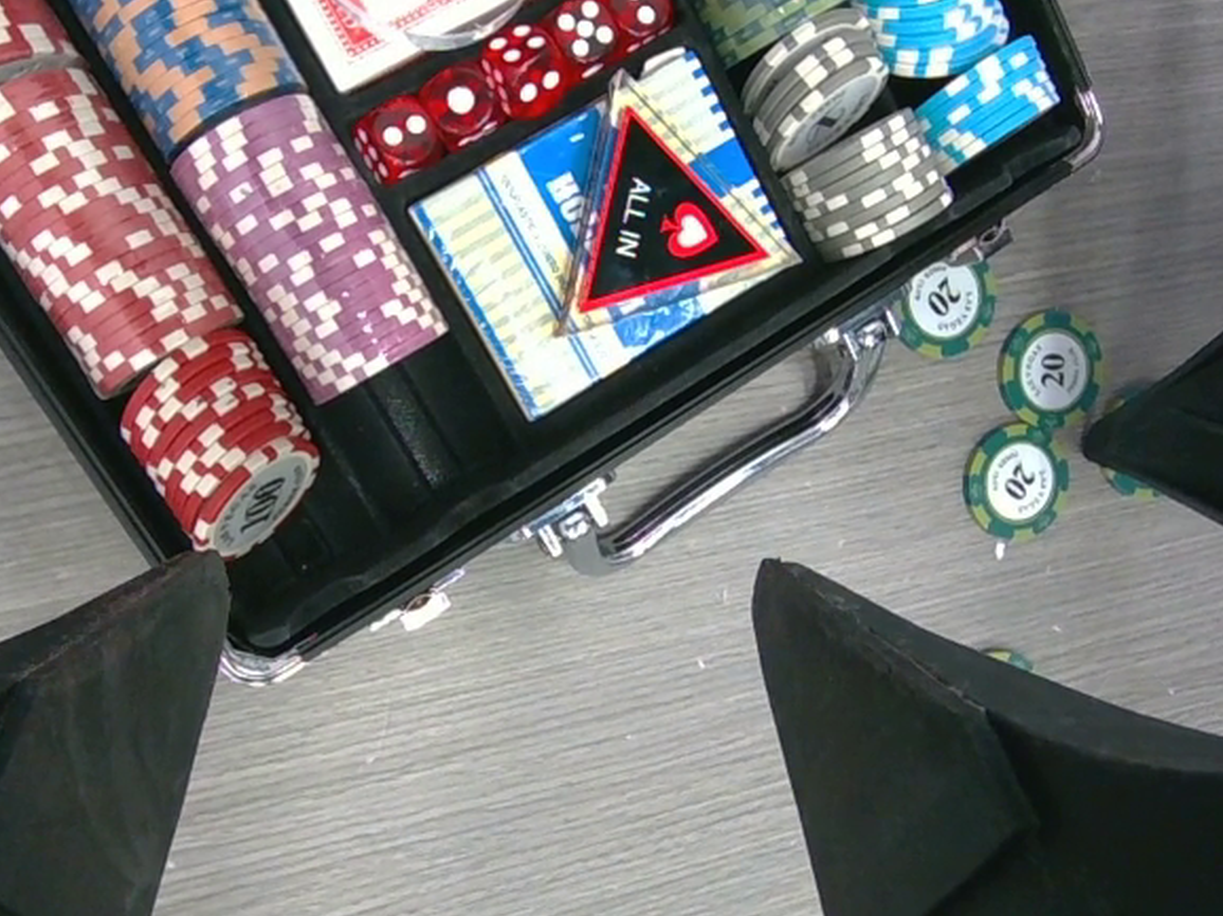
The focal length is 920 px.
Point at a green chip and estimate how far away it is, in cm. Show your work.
Pixel: (1016, 468)
Opposite edges: (993, 534), (1038, 429)
Size in pixels = sqrt((1038 - 993)^2 + (534 - 429)^2) = 114 px
Physical size: about 3.9 cm
Distance from the camera = focal length * physical size / size in pixels = 920 * 3.9 / 114 = 31.5 cm
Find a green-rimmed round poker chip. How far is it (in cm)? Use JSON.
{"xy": [948, 295], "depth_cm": 29.9}
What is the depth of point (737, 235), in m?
0.25
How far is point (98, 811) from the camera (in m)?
0.10
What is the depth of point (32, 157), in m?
0.20
